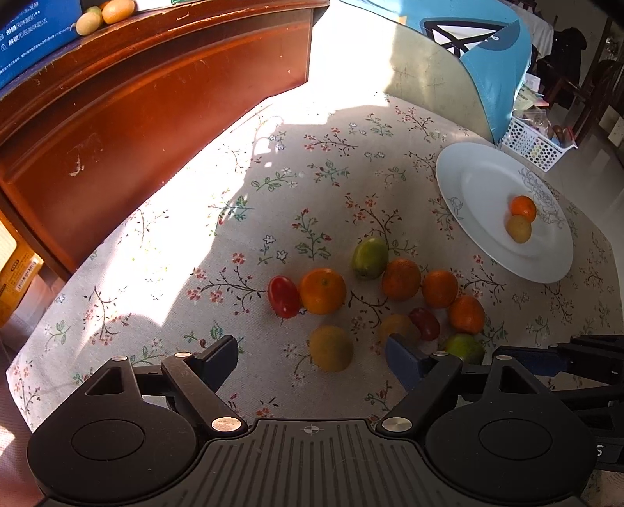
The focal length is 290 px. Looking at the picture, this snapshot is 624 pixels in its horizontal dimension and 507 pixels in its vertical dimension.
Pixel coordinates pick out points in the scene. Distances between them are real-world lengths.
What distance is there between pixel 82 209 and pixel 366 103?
374 mm

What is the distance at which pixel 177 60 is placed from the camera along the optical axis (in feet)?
0.642

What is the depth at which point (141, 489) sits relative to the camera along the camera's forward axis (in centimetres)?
3.5

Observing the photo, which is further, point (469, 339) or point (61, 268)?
point (61, 268)

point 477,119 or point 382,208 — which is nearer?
point 382,208

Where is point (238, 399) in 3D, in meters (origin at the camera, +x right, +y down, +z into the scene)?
(-0.047, 0.083, 0.169)

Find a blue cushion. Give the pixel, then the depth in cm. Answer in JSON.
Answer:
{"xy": [495, 51], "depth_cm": 23.9}

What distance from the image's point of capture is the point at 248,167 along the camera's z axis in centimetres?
28.3

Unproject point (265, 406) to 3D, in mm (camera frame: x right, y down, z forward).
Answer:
(-30, 87, 168)

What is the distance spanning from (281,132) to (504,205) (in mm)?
275

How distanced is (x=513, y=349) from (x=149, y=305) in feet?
0.869

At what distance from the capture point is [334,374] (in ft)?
0.601

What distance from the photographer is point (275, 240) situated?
0.237 m

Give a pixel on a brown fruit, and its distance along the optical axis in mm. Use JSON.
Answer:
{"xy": [332, 348], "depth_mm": 174}

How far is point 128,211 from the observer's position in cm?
24.6

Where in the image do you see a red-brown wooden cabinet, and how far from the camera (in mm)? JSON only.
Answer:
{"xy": [155, 101], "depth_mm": 207}

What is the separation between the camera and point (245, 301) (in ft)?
0.678

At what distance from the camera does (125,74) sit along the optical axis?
0.159m

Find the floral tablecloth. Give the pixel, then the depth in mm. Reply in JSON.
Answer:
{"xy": [312, 164], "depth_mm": 290}

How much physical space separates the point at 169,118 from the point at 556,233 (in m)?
0.451

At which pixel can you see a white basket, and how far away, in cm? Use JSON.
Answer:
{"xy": [534, 144], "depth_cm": 88.8}

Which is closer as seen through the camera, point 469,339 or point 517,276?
point 469,339
